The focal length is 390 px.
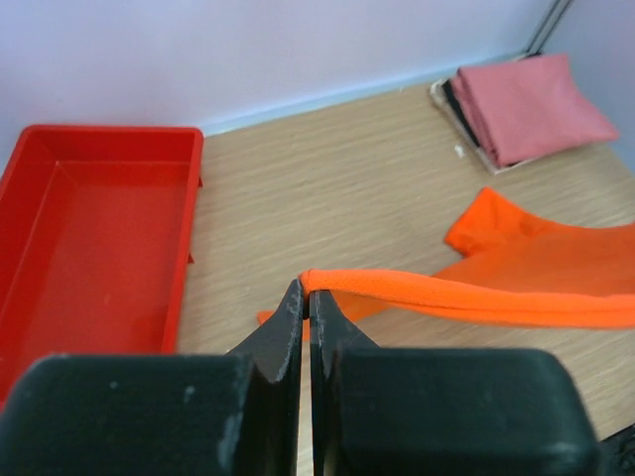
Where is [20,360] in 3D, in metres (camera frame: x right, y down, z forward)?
(-0.413, 0.167, 0.533)

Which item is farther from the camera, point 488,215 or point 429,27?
point 429,27

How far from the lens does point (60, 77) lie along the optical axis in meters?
0.579

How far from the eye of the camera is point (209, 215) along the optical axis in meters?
0.658

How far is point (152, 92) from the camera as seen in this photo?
0.657 m

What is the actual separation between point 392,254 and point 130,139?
47.6cm

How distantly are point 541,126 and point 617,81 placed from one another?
232 millimetres

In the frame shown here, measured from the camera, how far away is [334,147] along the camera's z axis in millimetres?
739

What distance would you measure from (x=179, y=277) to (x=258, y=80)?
1.314 ft

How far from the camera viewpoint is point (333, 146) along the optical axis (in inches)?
29.14

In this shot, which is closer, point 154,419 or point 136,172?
point 154,419

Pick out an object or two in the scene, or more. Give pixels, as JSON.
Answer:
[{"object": "rolled orange hem", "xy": [466, 297]}]

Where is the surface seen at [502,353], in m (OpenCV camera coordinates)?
(0.016, 0.010, 0.034)

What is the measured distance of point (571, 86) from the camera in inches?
29.57

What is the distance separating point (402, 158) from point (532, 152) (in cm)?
22.6

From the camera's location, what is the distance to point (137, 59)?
59.9cm

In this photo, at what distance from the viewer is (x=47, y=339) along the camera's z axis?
54.8 cm

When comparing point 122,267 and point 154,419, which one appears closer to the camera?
point 154,419
